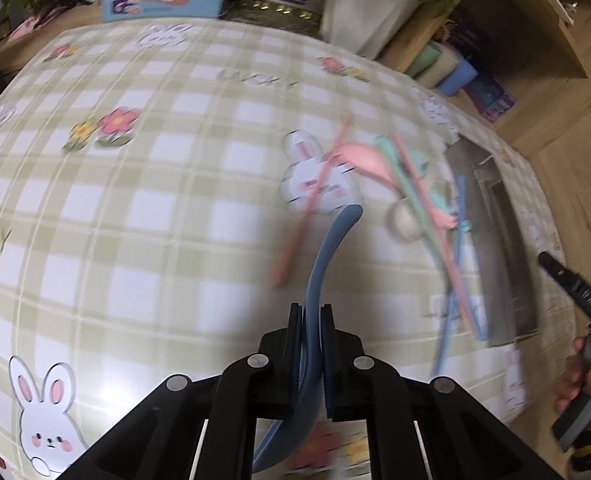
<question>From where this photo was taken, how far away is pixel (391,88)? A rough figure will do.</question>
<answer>14 inches.</answer>
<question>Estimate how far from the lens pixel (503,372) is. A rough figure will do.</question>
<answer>8 inches.</answer>
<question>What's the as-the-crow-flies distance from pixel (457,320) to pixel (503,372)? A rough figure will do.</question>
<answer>5 inches.</answer>
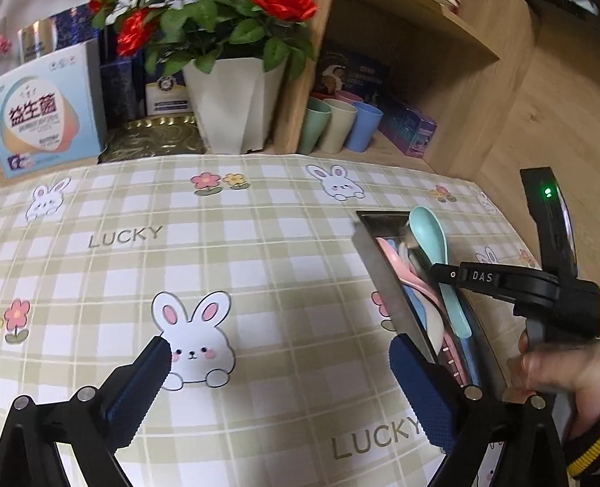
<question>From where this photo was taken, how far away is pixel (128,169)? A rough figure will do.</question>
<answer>14 inches.</answer>
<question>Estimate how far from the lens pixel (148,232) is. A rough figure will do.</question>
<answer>11 inches.</answer>
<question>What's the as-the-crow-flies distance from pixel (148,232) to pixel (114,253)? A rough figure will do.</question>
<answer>2 inches.</answer>
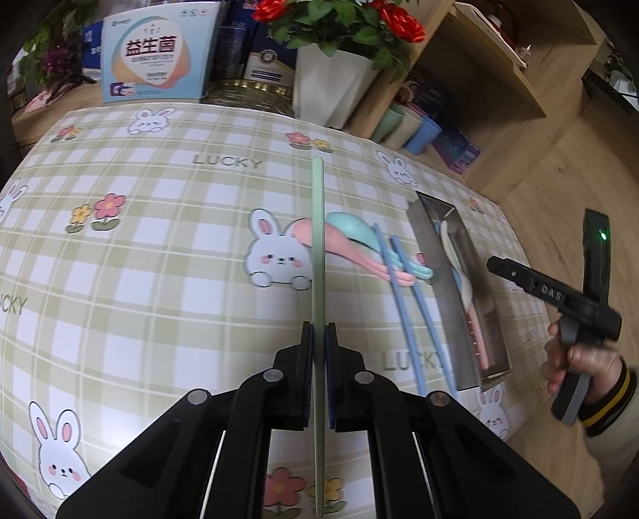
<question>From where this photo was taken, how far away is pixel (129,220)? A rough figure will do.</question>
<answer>8 inches.</answer>
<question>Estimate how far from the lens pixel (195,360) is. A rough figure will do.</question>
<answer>6 inches.</answer>
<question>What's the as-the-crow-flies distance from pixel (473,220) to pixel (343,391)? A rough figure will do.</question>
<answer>21 inches.</answer>
